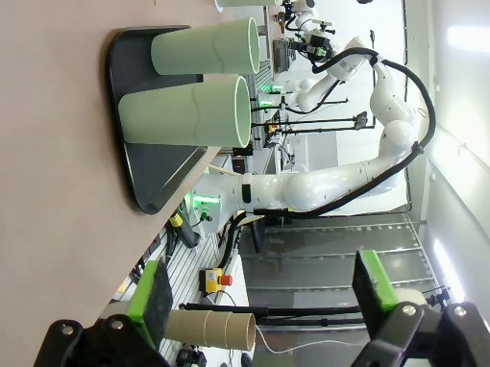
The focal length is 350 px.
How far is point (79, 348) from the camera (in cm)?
7.7
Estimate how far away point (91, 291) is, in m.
0.33
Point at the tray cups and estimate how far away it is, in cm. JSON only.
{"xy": [187, 110], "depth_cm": 38.5}
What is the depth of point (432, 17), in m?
3.61
